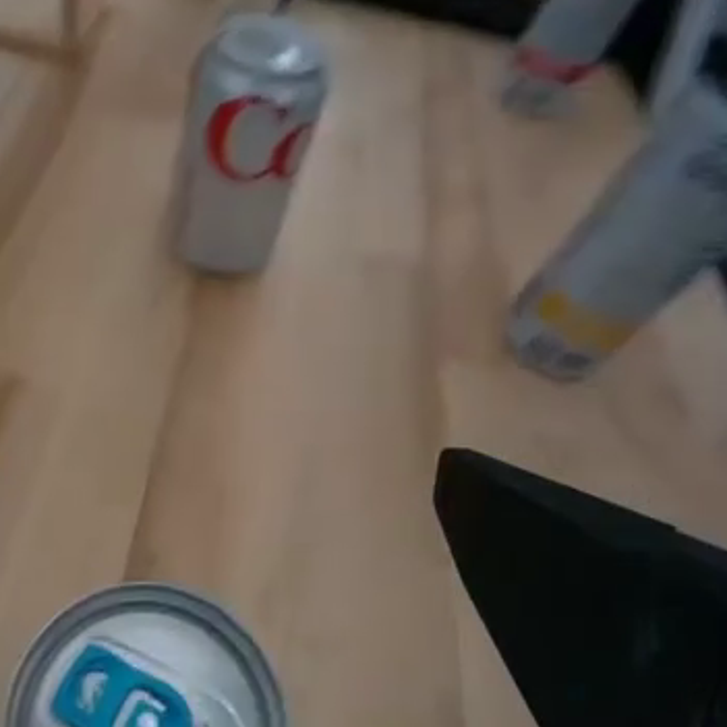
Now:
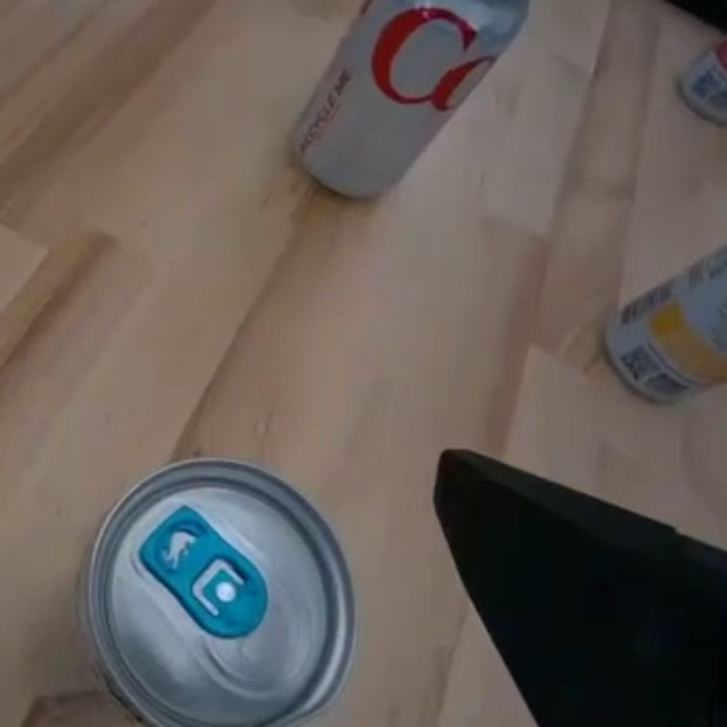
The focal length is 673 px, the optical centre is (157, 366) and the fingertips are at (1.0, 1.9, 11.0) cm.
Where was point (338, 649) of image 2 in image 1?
out of view
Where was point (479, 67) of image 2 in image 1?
[301, 134]
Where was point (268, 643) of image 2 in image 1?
out of view
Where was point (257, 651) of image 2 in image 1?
out of view
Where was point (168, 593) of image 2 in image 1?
out of view
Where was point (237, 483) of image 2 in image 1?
[149, 604]
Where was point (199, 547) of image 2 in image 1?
[113, 684]
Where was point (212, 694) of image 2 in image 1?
out of view
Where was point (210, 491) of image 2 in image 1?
[120, 619]
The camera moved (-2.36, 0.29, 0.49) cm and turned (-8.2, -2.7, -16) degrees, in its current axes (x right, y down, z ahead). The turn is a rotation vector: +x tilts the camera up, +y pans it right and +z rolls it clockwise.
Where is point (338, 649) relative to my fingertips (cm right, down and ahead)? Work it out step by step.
Same point in image 1: out of view, so can't triangulate
Estimated depth ≈ 12.6 cm
Right of the camera = (x - centre x) * depth / focal length = (338 - 157) * 12.6 / 673 = 3.4 cm
Down from the camera = (y - centre y) * depth / focal length = (649 - 366) * 12.6 / 673 = 5.3 cm
From the fingertips = (right, down, depth) - fingertips = (3.4, 5.3, 12.6) - (1.0, 1.9, 11.0) = (2.4, 3.4, 1.6) cm
Between the fingers? no
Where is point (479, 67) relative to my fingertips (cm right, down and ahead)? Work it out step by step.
Same point in image 1: (301, 134)
Lens distortion: small
Corrected for the turn = (301, 134) rotated by (8.2, 2.7, 16) degrees = (421, 75)
Parallax in x = 421 - 479 = -58 px
Pixels from centre = 421 - 157 = 264 px
Depth = (focal length * move right - pixels from centre * move ahead) / parallax = (673 * (-2.36) - 264 * 0.49) / (-58) = (-1588.28 - 129.36) / (-58) = -1717.64 / (-58) = 29.6 cm
Right of the camera ≈ 14.4 cm
Down from the camera ≈ -13.4 cm
From the fingertips = (right, down, depth) - fingertips = (14.4, -13.4, 29.6) - (1.0, 1.9, 11.0) = (13.4, -15.3, 18.6) cm
Between the fingers? no
